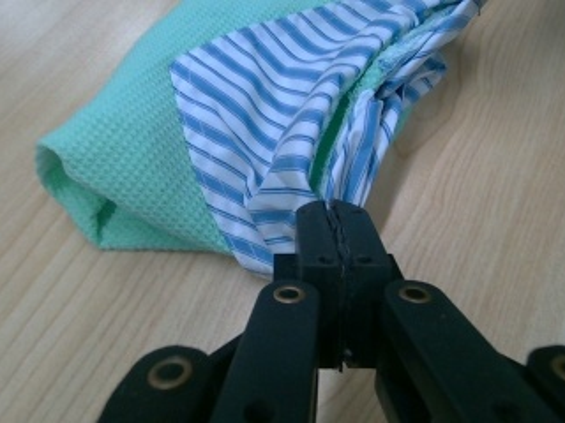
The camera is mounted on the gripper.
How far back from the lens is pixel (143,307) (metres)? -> 0.138 metres.
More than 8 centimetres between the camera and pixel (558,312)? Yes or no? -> Yes.
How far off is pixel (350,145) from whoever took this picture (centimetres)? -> 12.0 centimetres.
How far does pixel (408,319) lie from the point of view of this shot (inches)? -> 2.5 inches.
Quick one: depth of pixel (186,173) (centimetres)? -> 13.3 centimetres.
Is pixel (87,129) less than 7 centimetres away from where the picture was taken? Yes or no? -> No.
